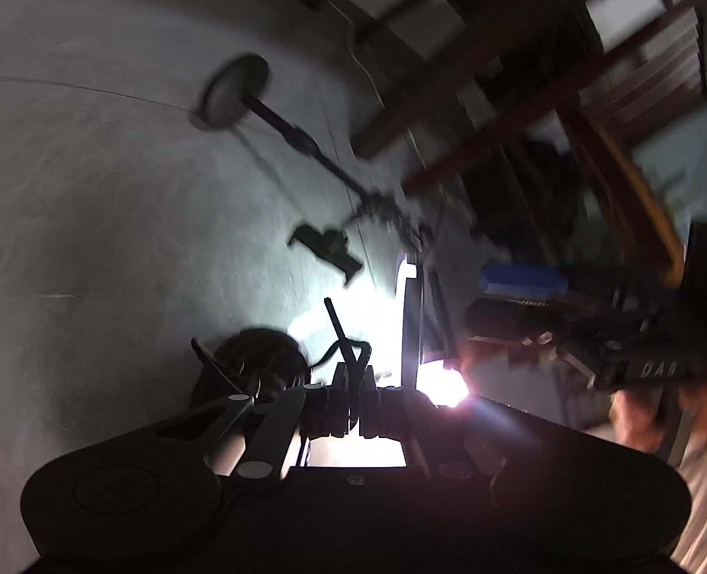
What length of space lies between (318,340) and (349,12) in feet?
3.609

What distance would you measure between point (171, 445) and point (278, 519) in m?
0.031

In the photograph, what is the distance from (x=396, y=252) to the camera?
22.40 inches

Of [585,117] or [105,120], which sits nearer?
[105,120]

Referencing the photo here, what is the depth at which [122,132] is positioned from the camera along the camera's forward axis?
11.34 inches

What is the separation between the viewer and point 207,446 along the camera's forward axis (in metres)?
0.066

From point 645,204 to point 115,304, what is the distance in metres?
0.649

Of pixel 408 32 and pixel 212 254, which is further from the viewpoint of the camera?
pixel 408 32

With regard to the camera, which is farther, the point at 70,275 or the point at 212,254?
the point at 212,254

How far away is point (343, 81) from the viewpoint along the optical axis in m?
0.693

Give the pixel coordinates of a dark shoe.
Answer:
[256,362]

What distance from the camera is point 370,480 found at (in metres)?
0.060

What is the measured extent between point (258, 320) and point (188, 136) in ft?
0.778

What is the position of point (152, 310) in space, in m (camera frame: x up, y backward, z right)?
(-0.020, -0.265, -0.175)

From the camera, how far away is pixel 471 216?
91.7cm

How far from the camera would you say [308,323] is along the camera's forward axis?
0.388m

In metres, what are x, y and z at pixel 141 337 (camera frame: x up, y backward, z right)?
(-0.042, -0.251, -0.178)

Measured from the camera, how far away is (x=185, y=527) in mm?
41

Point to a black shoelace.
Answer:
[335, 316]
